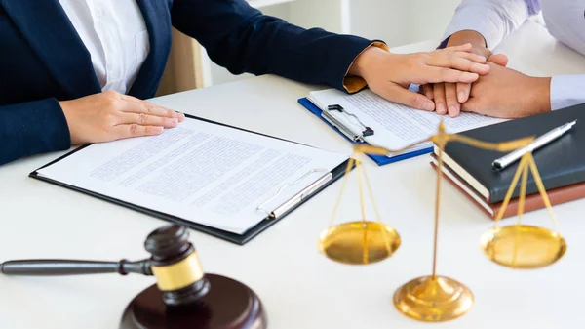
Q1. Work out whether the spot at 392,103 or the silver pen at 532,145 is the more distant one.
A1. The spot at 392,103

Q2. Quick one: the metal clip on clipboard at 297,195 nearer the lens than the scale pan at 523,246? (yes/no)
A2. No

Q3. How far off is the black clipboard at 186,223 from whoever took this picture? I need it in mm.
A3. 1153 millimetres

